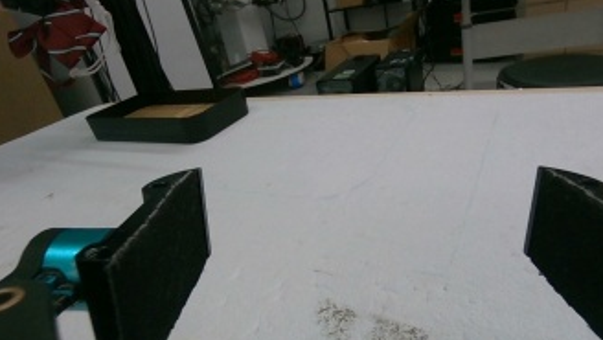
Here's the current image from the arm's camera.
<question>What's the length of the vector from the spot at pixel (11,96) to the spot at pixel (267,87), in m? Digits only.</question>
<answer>1.75</answer>
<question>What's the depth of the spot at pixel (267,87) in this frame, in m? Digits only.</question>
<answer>2.95</answer>
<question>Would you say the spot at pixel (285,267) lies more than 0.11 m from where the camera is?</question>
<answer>yes</answer>
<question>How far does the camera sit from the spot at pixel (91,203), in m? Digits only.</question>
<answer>0.36</answer>
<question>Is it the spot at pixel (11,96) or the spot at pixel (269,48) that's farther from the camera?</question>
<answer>spot at pixel (269,48)</answer>
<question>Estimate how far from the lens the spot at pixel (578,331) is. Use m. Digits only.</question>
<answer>0.14</answer>
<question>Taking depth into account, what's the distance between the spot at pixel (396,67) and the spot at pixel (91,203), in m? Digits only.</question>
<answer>1.55</answer>
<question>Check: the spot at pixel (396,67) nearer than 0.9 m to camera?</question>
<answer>no</answer>
